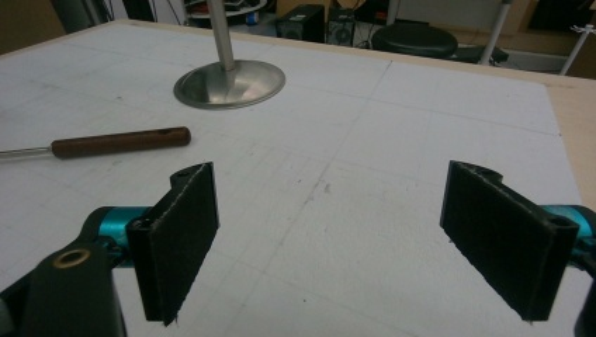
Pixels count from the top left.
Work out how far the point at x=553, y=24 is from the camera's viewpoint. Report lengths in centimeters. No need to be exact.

191 centimeters

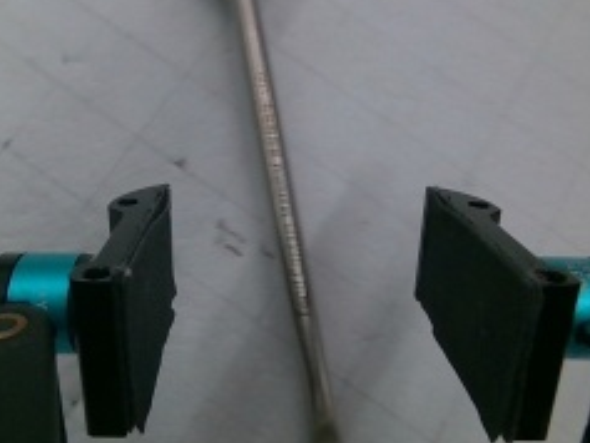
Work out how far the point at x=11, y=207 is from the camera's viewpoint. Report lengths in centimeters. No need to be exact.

12 centimeters

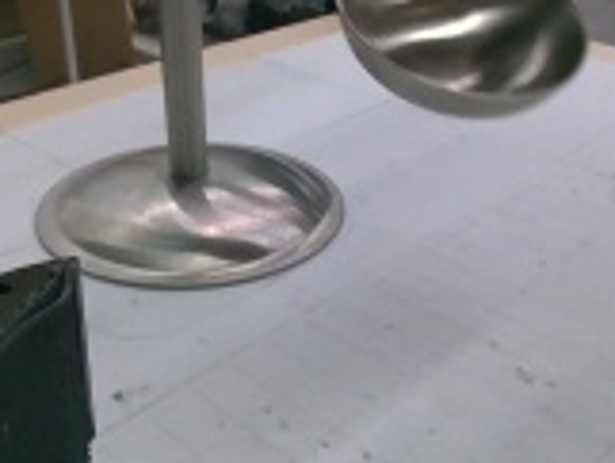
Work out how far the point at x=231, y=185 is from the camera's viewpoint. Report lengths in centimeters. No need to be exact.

42 centimeters

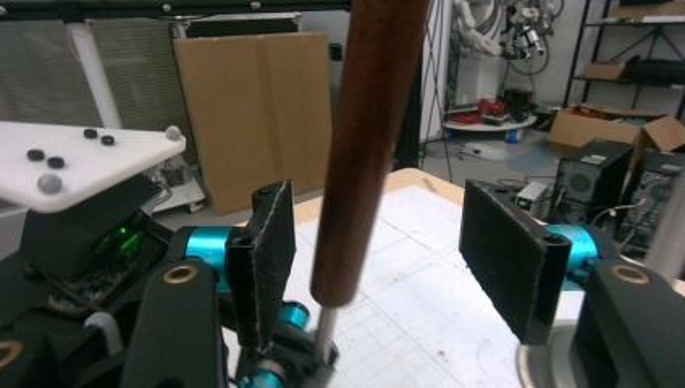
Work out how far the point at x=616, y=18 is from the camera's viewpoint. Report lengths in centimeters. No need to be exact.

280 centimeters

